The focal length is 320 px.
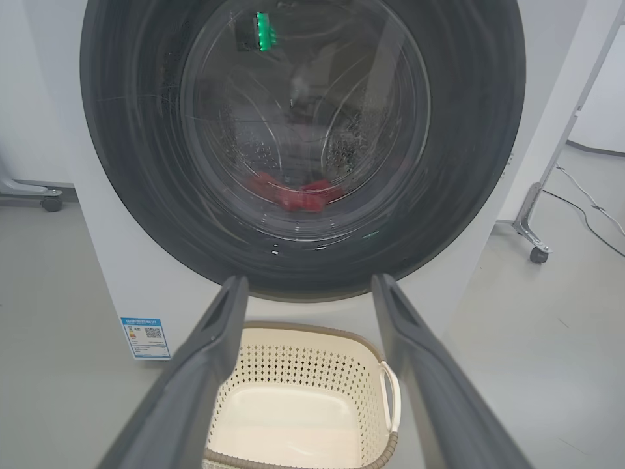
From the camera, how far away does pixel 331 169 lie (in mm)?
457

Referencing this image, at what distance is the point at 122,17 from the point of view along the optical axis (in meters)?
0.265

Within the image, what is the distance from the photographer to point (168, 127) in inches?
13.68

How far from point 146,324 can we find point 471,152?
1.694 ft

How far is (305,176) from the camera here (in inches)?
18.47

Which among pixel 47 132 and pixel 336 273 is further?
pixel 47 132

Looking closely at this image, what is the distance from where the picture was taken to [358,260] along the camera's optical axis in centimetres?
42.4

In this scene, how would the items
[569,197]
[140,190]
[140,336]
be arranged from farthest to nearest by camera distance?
[569,197]
[140,336]
[140,190]

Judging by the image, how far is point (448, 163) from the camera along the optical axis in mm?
370

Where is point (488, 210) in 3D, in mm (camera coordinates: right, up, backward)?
(234, 31, -432)

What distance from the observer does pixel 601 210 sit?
4.875ft

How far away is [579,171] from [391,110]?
7.499ft

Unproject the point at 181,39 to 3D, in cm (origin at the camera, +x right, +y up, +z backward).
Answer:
(-13.1, 19.5, -30.8)

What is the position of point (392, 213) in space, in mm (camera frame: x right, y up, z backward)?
(100, 25, -412)

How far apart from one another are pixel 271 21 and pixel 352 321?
0.429 metres

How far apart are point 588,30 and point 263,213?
99.8 centimetres

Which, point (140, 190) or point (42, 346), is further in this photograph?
point (42, 346)

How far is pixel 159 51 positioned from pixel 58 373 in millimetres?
550

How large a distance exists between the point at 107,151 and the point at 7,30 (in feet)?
2.438

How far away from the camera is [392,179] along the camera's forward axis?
41.4 centimetres

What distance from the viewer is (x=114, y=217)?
1.294 feet

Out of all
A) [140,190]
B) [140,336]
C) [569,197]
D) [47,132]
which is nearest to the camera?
[140,190]
